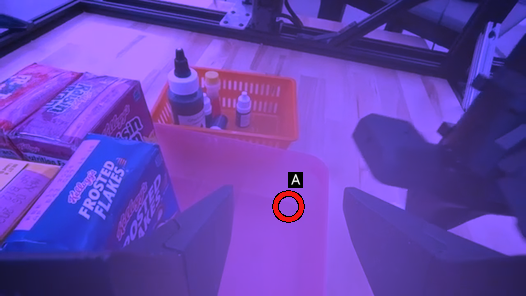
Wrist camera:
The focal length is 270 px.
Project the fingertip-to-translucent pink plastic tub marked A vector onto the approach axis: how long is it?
6 in
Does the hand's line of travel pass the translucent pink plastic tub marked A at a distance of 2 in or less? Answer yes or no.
no
